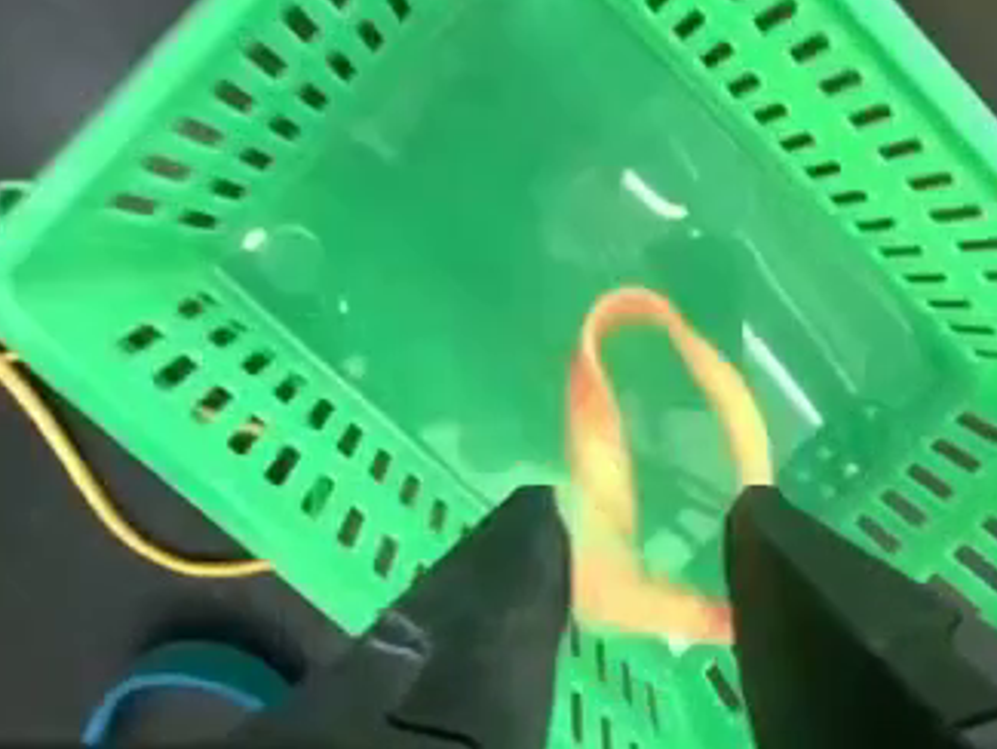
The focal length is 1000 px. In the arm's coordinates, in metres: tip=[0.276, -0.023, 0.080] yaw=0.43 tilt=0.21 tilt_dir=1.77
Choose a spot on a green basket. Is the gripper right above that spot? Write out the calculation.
Green basket: at (547, 81)
Going straight down, the gripper lands at: (602, 396)
Error right in the picture ≈ -0.010 m
Error up in the picture ≈ 0.059 m
Picture right, in the arm's axes = (cos(yaw), sin(yaw)) = (cos(0.43), sin(0.43)) = (0.909, 0.417)
Picture up, in the arm's axes = (-sin(yaw), cos(yaw)) = (-0.417, 0.909)
Move = error right × picture right + error up × picture up = -0.010 × (0.909, 0.417) + 0.059 × (-0.417, 0.909) = (-0.034, 0.049) m
Goal = tip + move = (0.276, -0.023) + (-0.034, 0.049) = (0.242, 0.026) m
Distance to move = √((-0.034)² + 0.049²) = 0.060 m
Lined up (within 0.02 m)? 0.060 ≥ 0.02, so no
